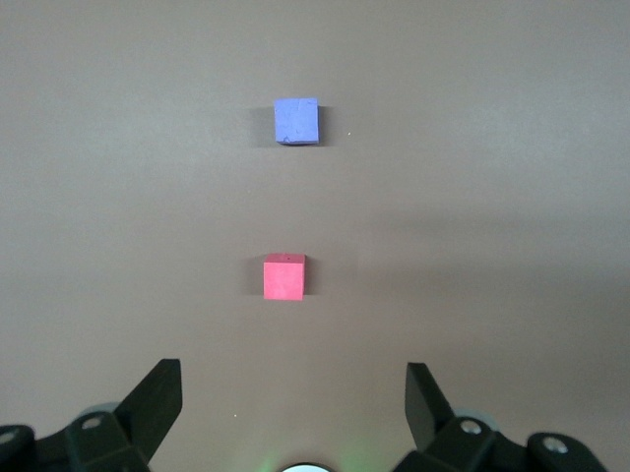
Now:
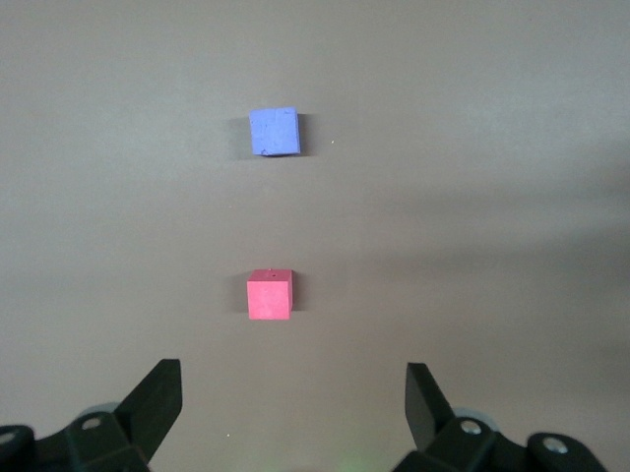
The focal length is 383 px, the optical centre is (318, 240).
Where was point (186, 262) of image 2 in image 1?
[204, 243]
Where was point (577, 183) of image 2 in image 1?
[576, 181]
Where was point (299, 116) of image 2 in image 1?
[319, 108]
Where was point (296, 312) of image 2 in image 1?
[308, 295]
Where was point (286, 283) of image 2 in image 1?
[301, 265]
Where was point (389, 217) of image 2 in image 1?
[399, 207]
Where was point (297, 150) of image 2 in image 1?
[317, 140]
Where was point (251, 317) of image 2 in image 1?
[266, 297]
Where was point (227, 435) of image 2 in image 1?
[235, 415]
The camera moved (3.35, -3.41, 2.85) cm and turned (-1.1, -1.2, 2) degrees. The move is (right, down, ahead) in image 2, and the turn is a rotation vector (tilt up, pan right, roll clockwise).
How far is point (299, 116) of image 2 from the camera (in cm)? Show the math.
In image 1: (319, 108)
Lens distortion: small
Without the rotation = (319, 108) rotated by (1.1, 1.2, -2) degrees = (322, 100)
Disparity in x = 322 - 299 = 23 px
Pixels from centre = 322 - 318 = 4 px
Depth = (focal length × move right - pixels from centre × move ahead) / disparity = (383 × 3.35 - 4 × 2.85) / 23 = (1283.05 - 11.4) / 23 = 1271.65 / 23 = 55.3 cm
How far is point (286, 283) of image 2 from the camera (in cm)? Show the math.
In image 1: (301, 265)
Lens distortion: small
Without the rotation = (301, 265) rotated by (1.1, 1.2, -2) degrees = (310, 258)
Disparity in y = 258 - 283 = -25 px
Pixels from centre = 258 - 240 = 18 px
Depth = (focal length × move down - pixels from centre × move ahead) / disparity = (383 × (-3.41) - 18 × 2.85) / (-25) = (-1306.03 - 51.3) / (-25) = -1357.33 / (-25) = 54.3 cm
